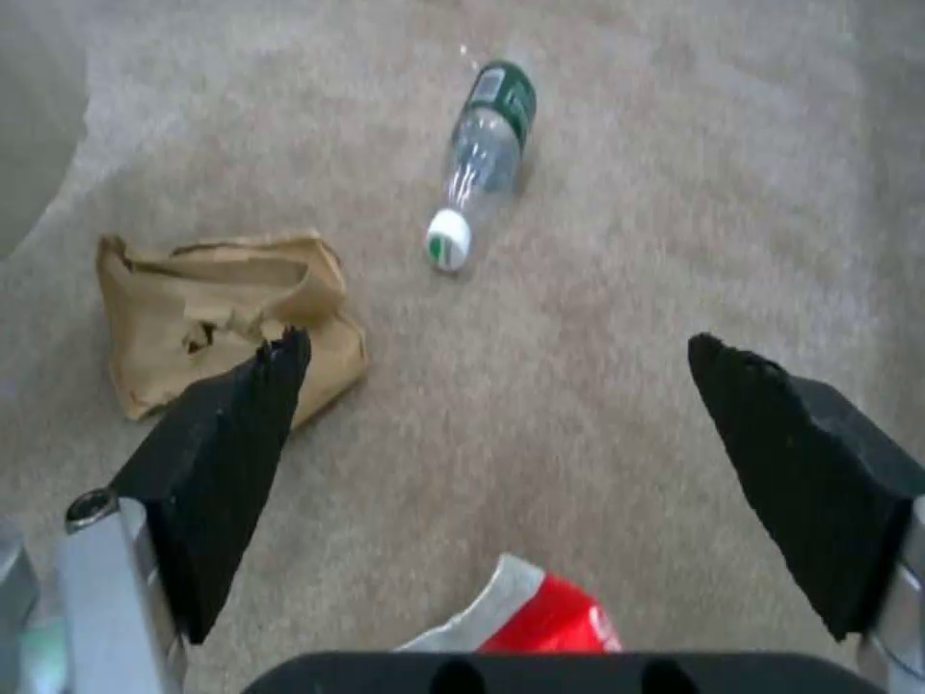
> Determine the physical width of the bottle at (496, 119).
Probably around 59 millimeters.
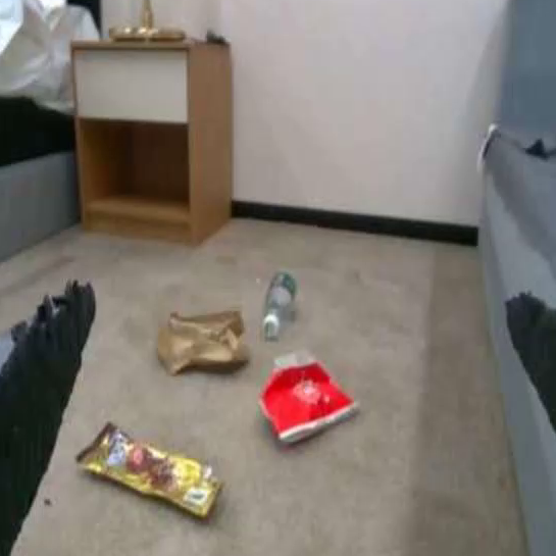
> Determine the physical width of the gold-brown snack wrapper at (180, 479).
Probably around 62 millimeters.
